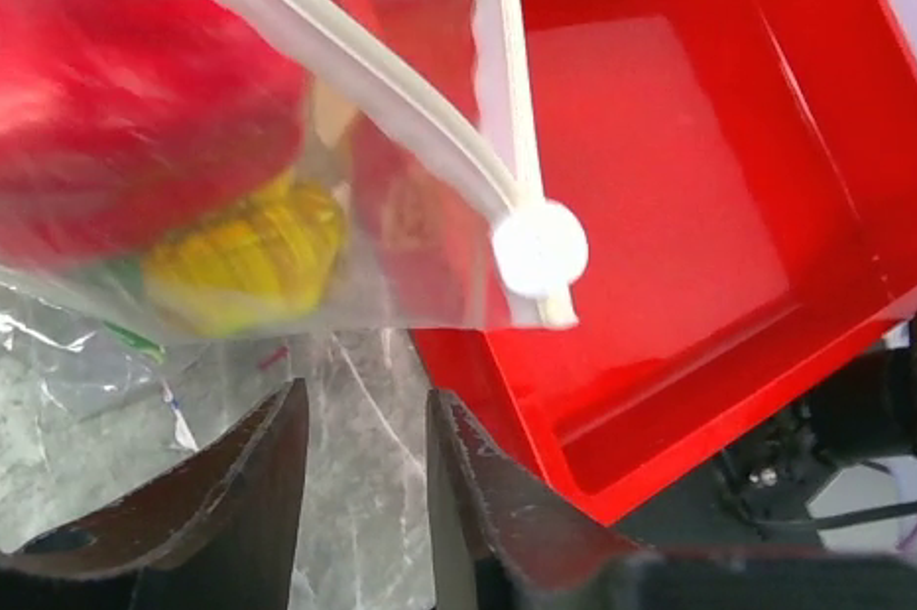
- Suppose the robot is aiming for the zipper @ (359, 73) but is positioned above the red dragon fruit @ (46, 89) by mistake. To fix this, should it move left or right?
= right
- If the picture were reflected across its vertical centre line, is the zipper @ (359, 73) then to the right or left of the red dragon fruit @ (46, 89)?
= left
